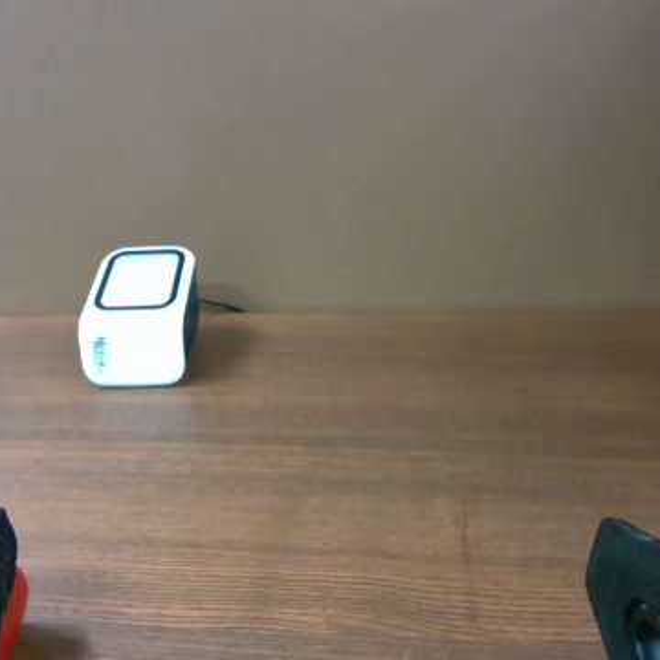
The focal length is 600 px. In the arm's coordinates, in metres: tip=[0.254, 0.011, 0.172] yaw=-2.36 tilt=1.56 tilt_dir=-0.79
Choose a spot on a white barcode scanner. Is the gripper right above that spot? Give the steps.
White barcode scanner: at (138, 318)
Going straight down, the gripper lands: below the image
Offset right in the image ≈ -0.144 m
Offset up in the image ≈ 0.377 m
Image right, in the arm's axes = (cos(yaw), sin(yaw)) = (cos(-2.36), sin(-2.36)) = (-0.710, -0.704)
Image up, in the arm's axes = (-sin(yaw), cos(yaw)) = (0.704, -0.710)
Move = offset right × image right + offset up × image up = -0.144 × (-0.710, -0.704) + 0.377 × (0.704, -0.710) = (0.368, -0.166) m
Target = tip + move = (0.254, 0.011) + (0.368, -0.166) = (0.622, -0.155) m
Distance to move = √(0.368² + (-0.166)²) = 0.404 m
Lined up (within 0.02 m)? 0.404 ≥ 0.02, so no
